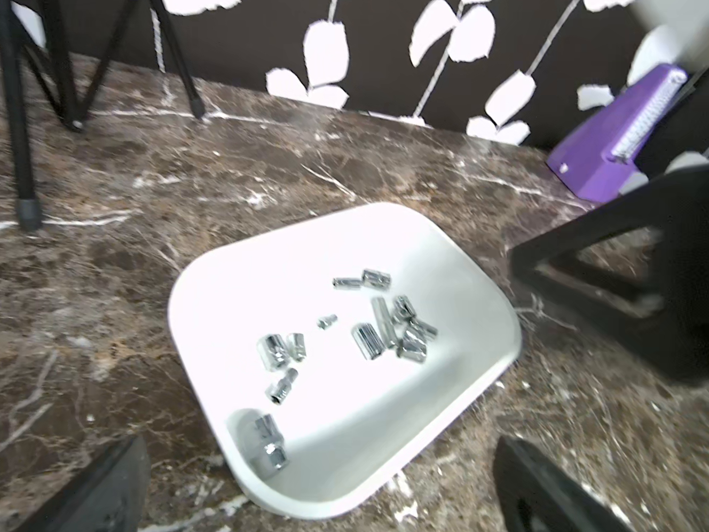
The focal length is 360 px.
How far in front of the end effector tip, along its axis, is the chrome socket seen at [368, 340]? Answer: 0.178 m
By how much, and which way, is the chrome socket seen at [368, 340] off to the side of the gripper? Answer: right by 0.037 m
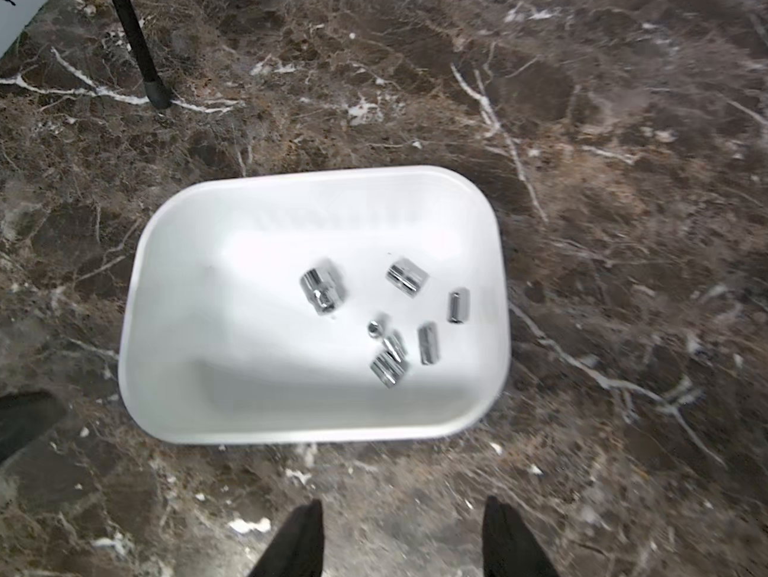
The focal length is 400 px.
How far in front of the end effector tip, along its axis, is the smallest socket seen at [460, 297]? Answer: 0.210 m
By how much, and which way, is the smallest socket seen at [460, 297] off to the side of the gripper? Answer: right by 0.046 m
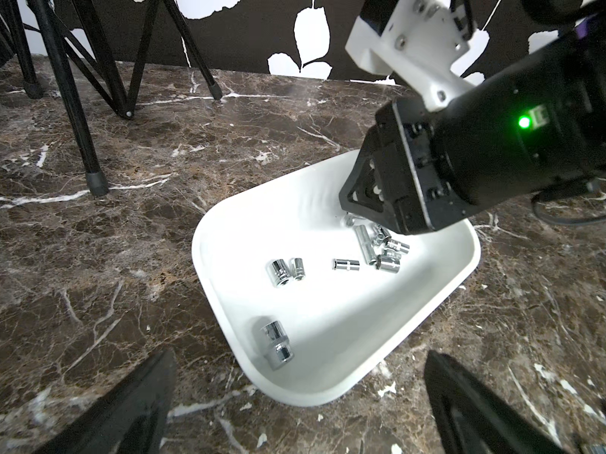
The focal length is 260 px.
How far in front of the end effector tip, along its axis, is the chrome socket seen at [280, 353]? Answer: 0.071 m
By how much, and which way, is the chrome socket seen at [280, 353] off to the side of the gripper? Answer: left by 0.017 m
